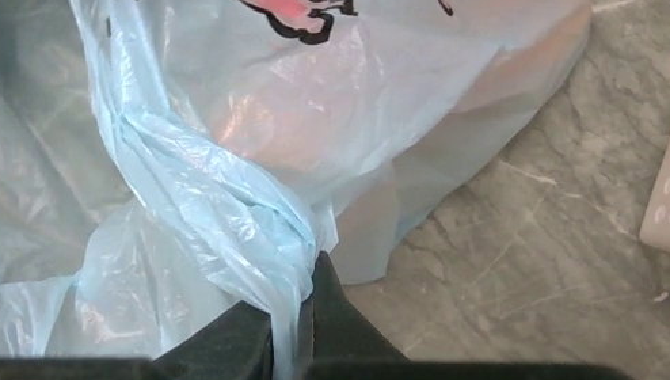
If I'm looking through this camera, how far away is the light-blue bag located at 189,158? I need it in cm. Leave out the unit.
12.1
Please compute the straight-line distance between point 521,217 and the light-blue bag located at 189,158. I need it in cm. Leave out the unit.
22.5
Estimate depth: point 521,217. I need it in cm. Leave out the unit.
30.5
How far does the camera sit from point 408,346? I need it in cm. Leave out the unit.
30.3
